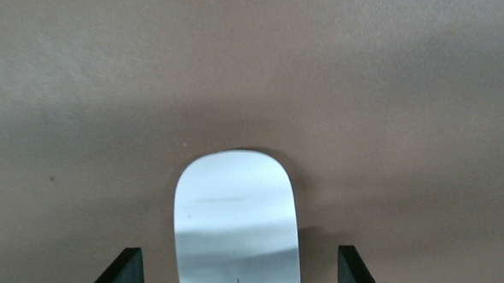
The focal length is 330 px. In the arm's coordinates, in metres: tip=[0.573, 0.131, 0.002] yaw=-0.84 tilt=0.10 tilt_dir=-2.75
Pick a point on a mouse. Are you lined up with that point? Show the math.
Mouse: pixel (236, 236)
Spot straight below the gripper: (242, 253)
Error right in the picture ≈ -0.001 m
Error up in the picture ≈ 0.011 m
Picture right, in the arm's axes = (cos(yaw), sin(yaw)) = (cos(-0.84), sin(-0.84)) = (0.667, -0.745)
Picture up, in the arm's axes = (-sin(yaw), cos(yaw)) = (0.745, 0.667)
Move = error right × picture right + error up × picture up = -0.001 × (0.667, -0.745) + 0.011 × (0.745, 0.667) = (0.008, 0.008) m
Goal = tip + move = (0.573, 0.131) + (0.008, 0.008) = (0.581, 0.139) m
Distance to move = √(0.008² + 0.008²) = 0.011 m
Lined up (within 0.02 m)? 0.011 < 0.02, so yes
